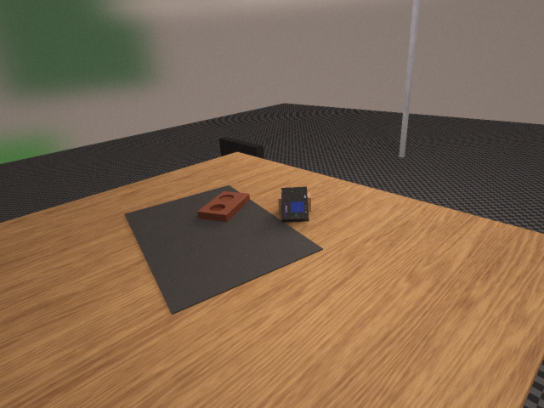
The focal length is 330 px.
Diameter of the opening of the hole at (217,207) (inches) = 1.5
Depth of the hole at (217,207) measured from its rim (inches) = 0.4
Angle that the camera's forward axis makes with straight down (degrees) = 65
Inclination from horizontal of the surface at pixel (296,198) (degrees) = 37
